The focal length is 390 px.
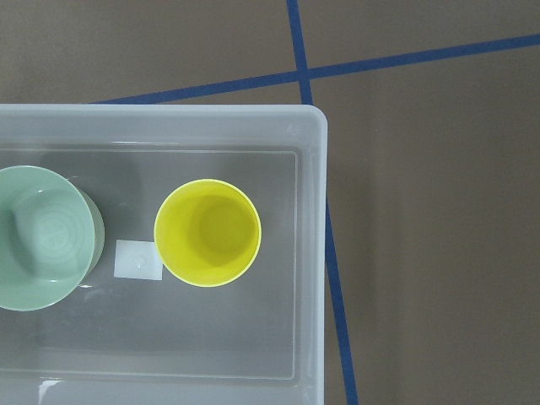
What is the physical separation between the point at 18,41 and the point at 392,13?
35.6cm

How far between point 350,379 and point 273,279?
0.372 ft

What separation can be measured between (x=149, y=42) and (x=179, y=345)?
284mm

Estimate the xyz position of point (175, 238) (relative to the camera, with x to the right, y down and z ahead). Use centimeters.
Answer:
(-7.5, 2.6, 30.9)

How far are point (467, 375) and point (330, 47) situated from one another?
0.323m

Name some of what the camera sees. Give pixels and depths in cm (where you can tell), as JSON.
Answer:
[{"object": "yellow cup", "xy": [207, 233], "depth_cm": 35.6}, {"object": "mint-green bowl", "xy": [39, 240], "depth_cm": 36.6}, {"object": "frosted-white box", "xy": [313, 254]}]

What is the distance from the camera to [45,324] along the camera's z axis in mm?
366

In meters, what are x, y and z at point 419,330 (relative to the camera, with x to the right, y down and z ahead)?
(0.134, 0.113, 0.353)

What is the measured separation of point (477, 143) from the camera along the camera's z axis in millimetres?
356

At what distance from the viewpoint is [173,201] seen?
0.948 ft

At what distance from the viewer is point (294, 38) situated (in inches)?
14.35

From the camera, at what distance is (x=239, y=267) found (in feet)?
0.980

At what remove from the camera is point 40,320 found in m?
0.366

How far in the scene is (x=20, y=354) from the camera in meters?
0.366

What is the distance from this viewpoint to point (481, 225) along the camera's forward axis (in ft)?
1.160
